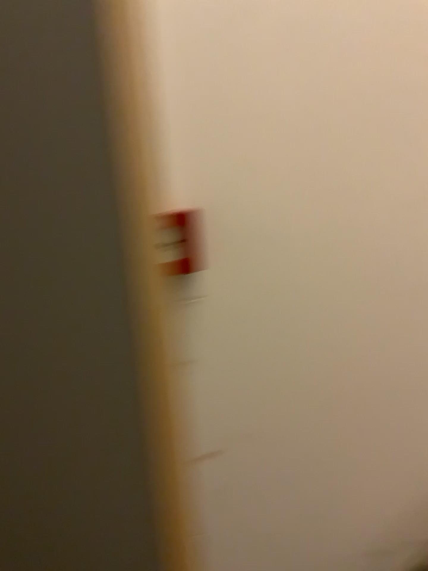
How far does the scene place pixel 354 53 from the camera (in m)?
0.68

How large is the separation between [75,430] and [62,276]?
0.08 m

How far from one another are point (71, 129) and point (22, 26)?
49 mm

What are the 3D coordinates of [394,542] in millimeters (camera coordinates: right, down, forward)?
(317, 459, 828)

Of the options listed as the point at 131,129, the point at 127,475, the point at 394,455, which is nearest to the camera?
the point at 131,129

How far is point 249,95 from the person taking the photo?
2.20 feet

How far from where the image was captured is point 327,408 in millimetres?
768

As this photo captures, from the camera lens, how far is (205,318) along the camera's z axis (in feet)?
2.35

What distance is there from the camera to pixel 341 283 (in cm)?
74

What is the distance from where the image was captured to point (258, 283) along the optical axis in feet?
2.36

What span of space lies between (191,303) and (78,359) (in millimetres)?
475

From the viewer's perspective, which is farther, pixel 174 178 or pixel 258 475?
pixel 258 475

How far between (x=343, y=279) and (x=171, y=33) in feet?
1.42

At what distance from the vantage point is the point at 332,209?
2.35 feet

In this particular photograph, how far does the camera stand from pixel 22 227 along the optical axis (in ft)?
0.74

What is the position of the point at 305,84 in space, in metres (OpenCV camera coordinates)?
(0.13, -0.28, 0.68)

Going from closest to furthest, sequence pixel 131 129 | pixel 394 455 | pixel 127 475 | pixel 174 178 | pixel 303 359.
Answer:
pixel 131 129 < pixel 127 475 < pixel 174 178 < pixel 303 359 < pixel 394 455

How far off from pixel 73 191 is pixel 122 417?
109 millimetres

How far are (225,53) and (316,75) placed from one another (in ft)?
0.44

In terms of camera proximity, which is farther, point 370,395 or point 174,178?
point 370,395

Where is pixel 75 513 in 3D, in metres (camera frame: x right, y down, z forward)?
(-0.07, 0.12, 0.25)

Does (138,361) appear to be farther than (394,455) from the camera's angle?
No

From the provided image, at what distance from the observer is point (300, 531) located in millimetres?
799
